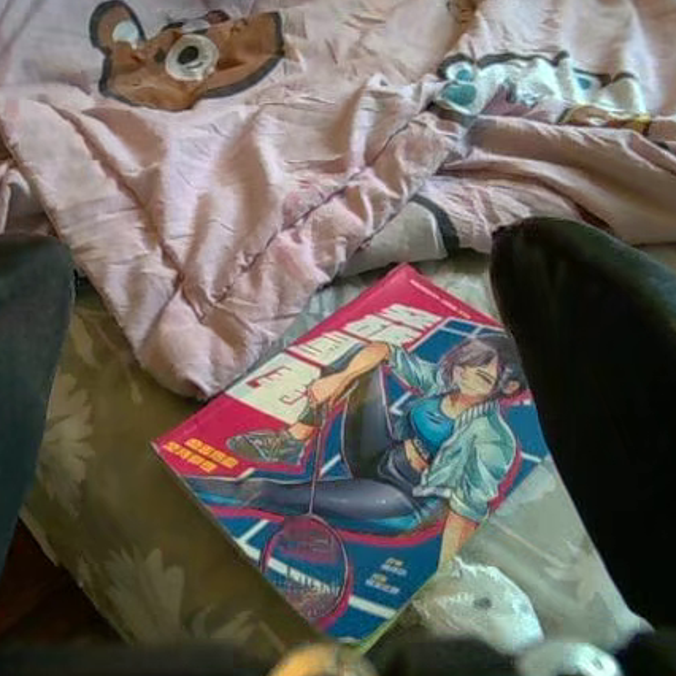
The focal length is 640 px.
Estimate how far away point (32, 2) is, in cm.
49.7
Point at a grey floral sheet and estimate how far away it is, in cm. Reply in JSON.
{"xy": [110, 513], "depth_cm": 31.9}
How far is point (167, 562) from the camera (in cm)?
29.6
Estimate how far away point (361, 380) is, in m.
0.32
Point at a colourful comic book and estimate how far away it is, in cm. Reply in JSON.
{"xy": [353, 460], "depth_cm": 28.8}
